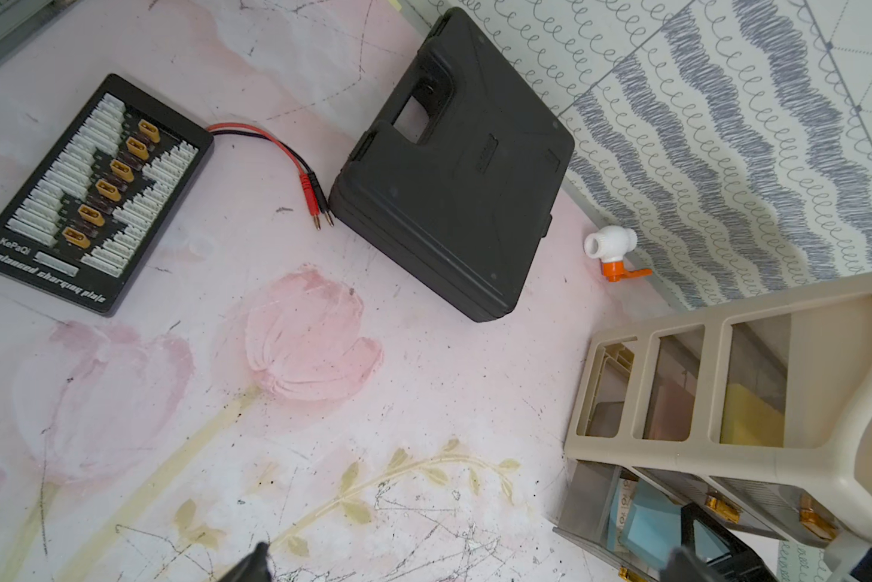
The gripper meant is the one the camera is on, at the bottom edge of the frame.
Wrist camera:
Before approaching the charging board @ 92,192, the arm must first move 9.7 inches to the left and 2.1 inches up.
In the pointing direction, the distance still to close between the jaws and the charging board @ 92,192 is 8.5 inches.
